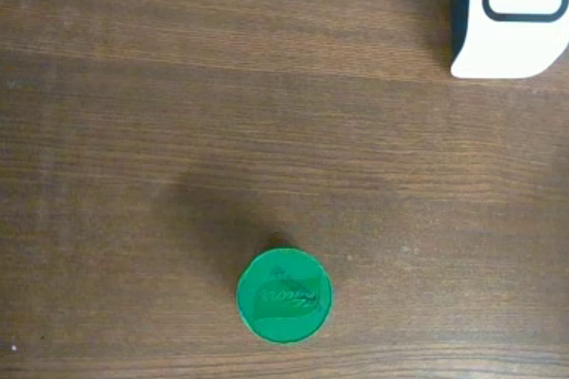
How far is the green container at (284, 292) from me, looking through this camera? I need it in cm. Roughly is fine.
34 cm
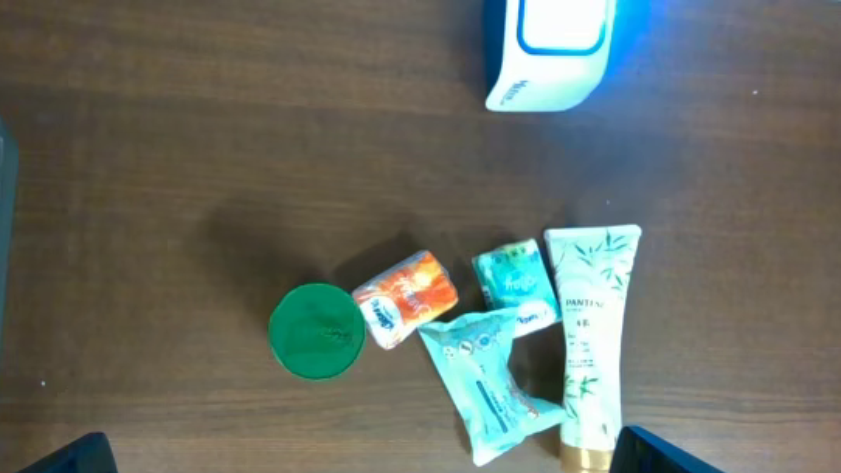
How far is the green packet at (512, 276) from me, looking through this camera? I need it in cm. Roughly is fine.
42 cm
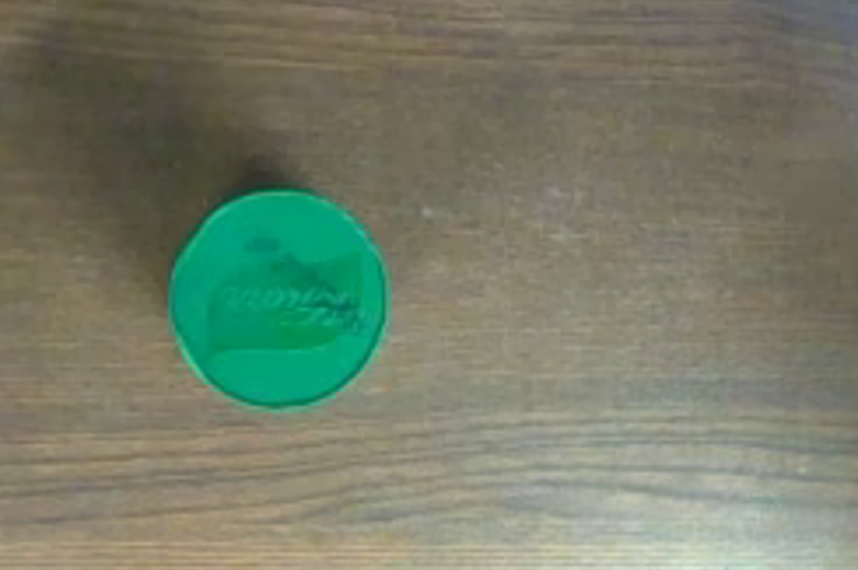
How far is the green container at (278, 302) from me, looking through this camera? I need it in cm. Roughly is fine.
34 cm
